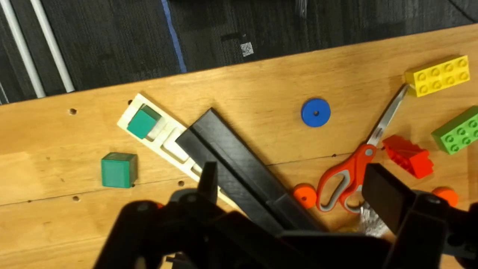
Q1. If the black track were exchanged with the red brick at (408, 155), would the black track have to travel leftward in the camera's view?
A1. no

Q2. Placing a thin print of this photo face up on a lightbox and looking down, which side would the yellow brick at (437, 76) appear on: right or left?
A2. right

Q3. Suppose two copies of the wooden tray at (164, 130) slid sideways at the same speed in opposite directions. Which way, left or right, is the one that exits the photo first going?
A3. left

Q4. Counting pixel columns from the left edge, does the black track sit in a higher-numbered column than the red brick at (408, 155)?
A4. no

